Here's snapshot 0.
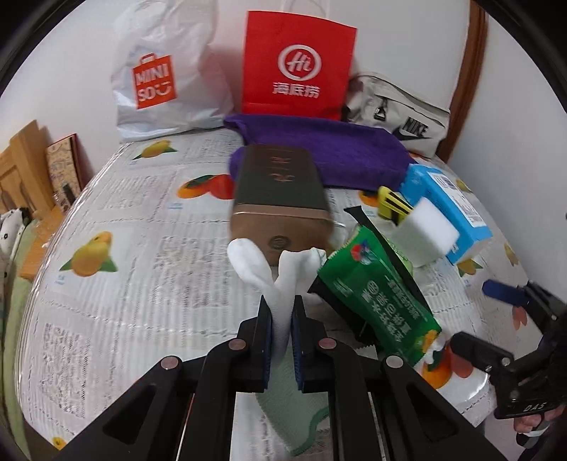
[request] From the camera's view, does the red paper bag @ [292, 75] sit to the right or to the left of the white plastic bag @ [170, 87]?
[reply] right
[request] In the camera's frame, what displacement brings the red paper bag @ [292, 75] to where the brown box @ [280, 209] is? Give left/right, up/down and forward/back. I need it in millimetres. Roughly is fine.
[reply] left 26, down 321, back 187
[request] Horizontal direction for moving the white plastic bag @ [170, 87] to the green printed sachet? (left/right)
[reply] right
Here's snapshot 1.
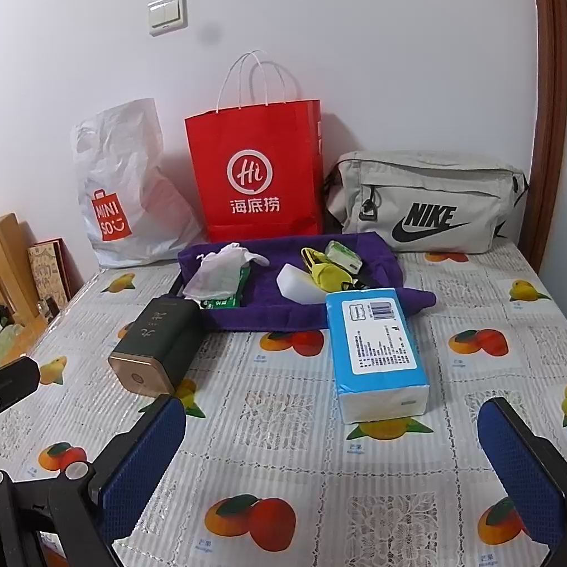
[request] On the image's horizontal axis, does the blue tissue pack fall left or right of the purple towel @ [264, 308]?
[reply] right
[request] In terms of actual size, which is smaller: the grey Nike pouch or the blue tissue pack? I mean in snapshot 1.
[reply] blue tissue pack
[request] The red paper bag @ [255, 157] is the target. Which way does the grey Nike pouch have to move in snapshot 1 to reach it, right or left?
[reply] left
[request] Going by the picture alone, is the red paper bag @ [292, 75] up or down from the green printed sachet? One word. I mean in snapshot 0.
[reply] up
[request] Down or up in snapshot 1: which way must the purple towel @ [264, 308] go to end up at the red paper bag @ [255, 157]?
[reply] up
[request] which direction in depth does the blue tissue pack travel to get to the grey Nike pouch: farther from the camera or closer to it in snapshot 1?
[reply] farther
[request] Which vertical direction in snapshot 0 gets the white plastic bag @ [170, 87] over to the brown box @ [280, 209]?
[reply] down
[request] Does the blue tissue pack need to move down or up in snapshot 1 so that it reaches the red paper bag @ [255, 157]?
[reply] up
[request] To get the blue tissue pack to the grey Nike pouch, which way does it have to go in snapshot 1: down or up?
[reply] up
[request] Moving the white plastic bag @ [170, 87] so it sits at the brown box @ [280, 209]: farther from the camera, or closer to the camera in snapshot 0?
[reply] closer
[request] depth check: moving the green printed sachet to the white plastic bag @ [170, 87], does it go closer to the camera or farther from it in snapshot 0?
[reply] farther
